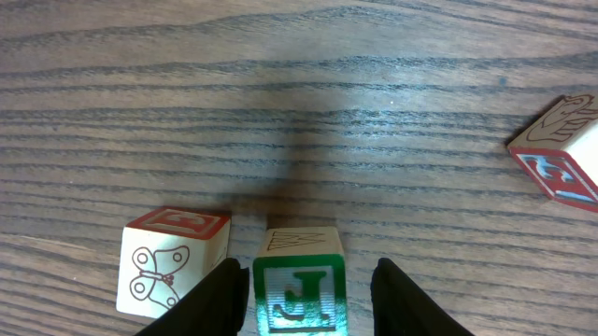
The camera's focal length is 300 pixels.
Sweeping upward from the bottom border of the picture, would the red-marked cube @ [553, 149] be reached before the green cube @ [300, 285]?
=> no
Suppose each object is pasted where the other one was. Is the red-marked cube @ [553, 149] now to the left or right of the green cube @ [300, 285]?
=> left
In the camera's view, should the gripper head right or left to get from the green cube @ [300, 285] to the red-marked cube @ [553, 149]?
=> right
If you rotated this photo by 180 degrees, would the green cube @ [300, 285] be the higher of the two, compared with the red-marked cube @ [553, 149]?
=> yes
